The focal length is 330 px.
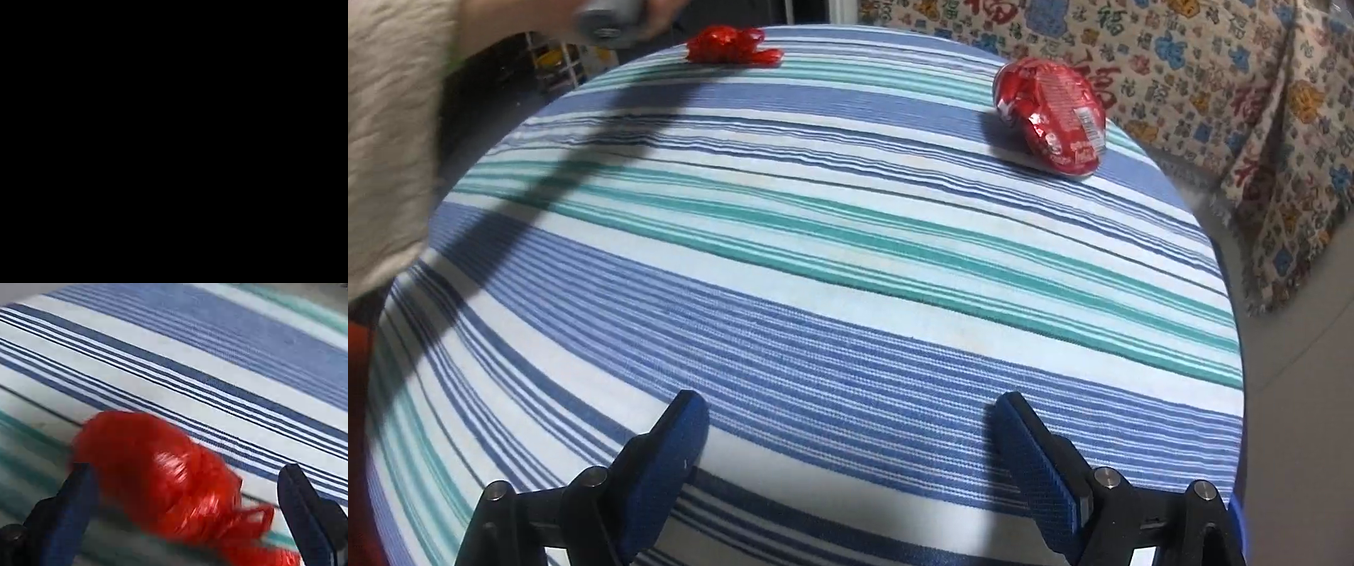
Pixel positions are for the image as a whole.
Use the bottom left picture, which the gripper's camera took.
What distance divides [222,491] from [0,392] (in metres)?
0.134

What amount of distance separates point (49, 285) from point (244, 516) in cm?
93.7

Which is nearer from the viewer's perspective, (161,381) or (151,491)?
(151,491)

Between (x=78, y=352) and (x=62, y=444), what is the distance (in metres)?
0.058

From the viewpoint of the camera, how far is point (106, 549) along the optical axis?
0.154 metres

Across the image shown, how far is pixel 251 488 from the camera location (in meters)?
0.172

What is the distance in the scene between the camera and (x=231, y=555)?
136 mm

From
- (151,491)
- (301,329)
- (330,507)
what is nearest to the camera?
(330,507)

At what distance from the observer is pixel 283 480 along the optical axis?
0.105 metres

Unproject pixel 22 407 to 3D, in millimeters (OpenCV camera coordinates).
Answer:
(-86, -7, 169)

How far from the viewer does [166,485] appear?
0.127 metres

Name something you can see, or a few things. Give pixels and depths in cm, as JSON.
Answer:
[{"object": "knotted red plastic bag", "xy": [176, 480], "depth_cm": 12.8}]

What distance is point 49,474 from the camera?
0.529 feet

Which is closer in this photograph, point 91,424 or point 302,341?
point 91,424

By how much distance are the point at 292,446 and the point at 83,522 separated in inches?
5.08

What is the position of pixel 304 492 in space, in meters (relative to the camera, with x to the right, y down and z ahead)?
(0.040, 0.022, 0.092)

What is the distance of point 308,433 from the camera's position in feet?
0.608

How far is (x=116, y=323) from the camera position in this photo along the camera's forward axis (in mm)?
197
